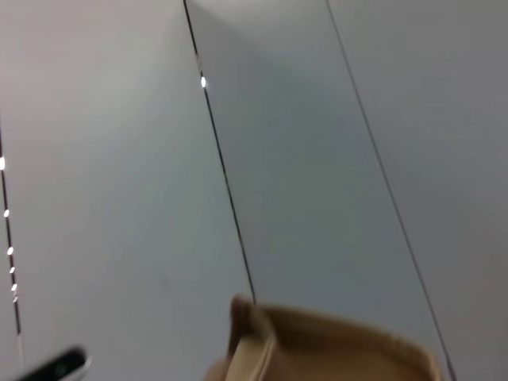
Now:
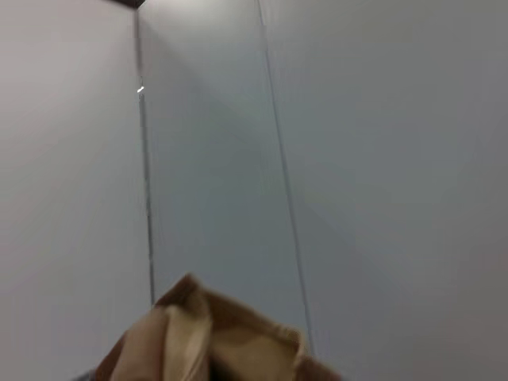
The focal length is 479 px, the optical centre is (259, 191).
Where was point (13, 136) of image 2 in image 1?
[87, 144]
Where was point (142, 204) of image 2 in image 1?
[223, 191]
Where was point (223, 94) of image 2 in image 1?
[285, 56]
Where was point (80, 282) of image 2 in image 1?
[176, 280]
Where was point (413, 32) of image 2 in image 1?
out of view
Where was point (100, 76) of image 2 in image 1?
[159, 68]
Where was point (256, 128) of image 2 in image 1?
[328, 85]
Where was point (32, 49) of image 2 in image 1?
[88, 54]
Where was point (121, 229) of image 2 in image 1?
[207, 220]
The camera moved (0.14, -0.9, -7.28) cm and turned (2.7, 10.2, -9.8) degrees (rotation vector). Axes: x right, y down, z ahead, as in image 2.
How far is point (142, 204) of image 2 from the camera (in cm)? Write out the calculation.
In image 1: (223, 191)
Lens distortion: small
With the camera's turn undone = (223, 191) rotated by (-2.7, -10.2, 9.8) degrees = (134, 200)
Disparity in x = 134 - 142 = -8 px, too small to triangulate
Estimated depth ≈ 101.7 cm
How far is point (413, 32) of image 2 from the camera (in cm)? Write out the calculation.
In image 1: out of view, so can't triangulate
Estimated depth ≈ 58.1 cm
